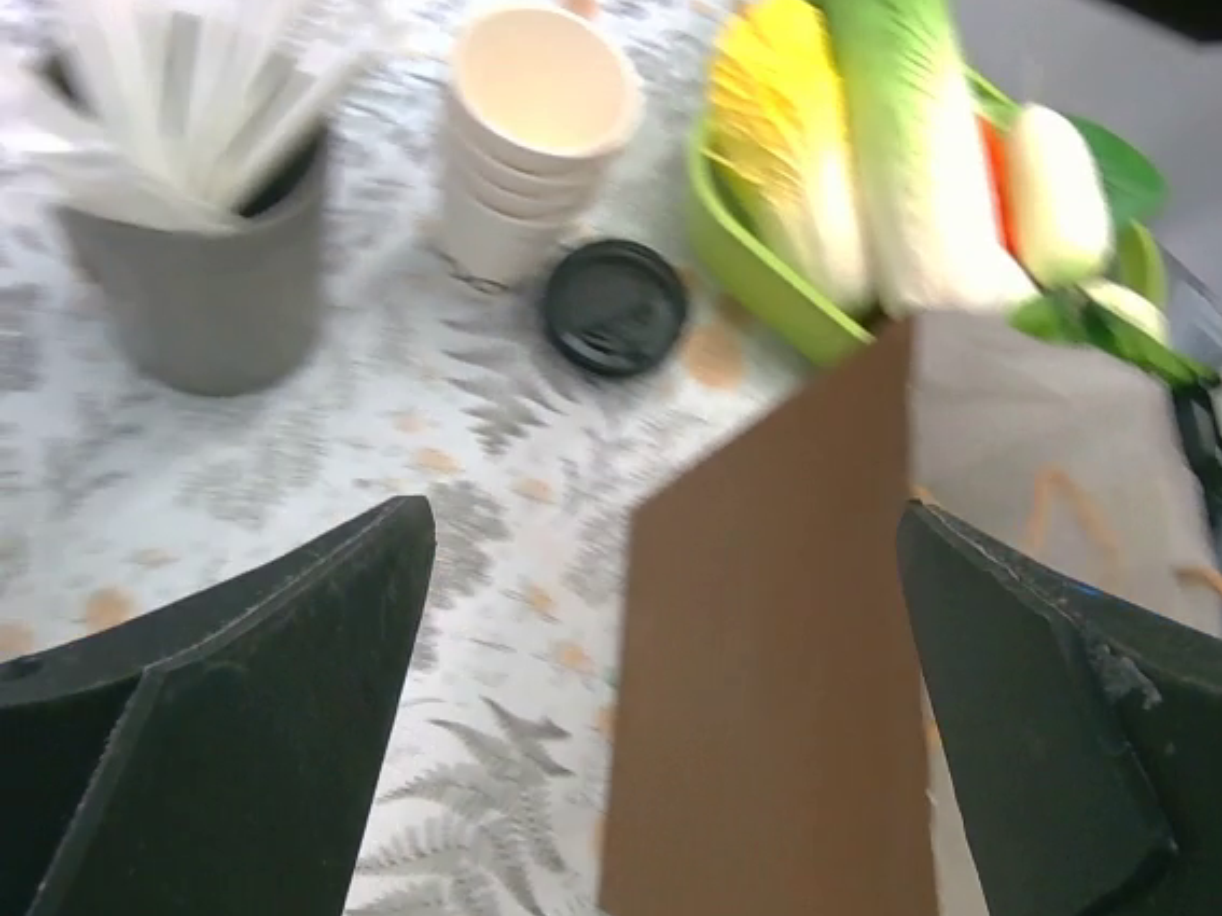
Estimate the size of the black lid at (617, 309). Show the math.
True span ≈ 8.6 cm
Edge pixels: (550, 276), (675, 338)
Span in the image = sqrt((675 - 550)^2 + (338 - 276)^2) = 140 px
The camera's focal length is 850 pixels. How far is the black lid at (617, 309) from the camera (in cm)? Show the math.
Depth = focal length * true span / span in the image = 850 * 8.6 / 140 = 52.2 cm
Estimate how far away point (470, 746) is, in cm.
42.6
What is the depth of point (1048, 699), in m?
0.091
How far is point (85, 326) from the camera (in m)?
0.425
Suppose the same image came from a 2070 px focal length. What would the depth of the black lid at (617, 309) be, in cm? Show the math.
Depth = focal length * true span / span in the image = 2070 * 8.6 / 140 = 127.2 cm
